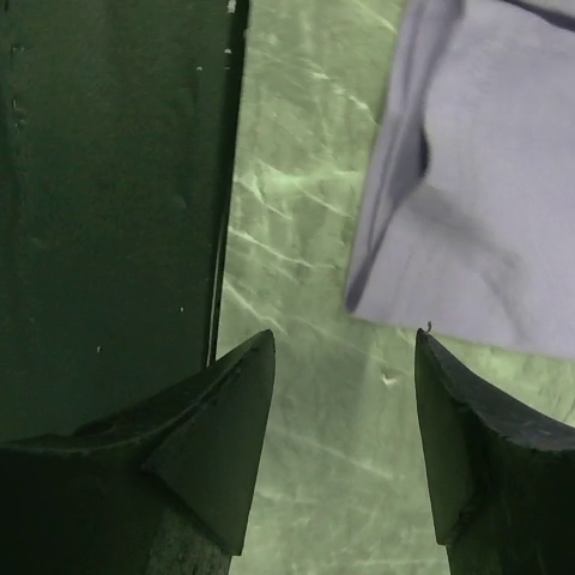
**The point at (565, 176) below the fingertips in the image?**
no

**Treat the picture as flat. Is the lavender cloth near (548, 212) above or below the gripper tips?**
above

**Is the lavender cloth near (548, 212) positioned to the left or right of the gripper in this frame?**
right

